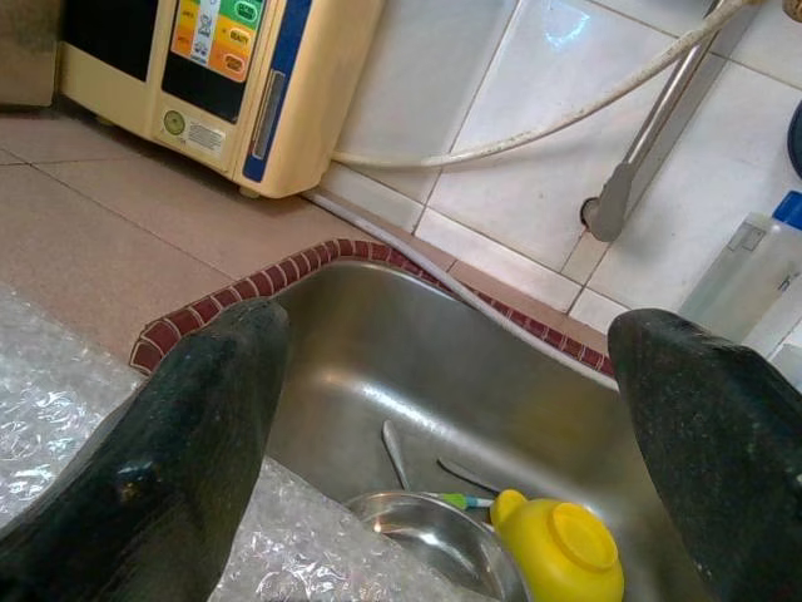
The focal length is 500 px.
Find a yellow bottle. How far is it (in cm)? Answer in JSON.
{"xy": [558, 546], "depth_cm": 39.3}
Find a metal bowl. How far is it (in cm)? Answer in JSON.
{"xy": [432, 541], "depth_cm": 40.9}
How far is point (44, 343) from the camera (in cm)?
16.3
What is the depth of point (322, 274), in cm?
43.5
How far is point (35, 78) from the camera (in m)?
0.408
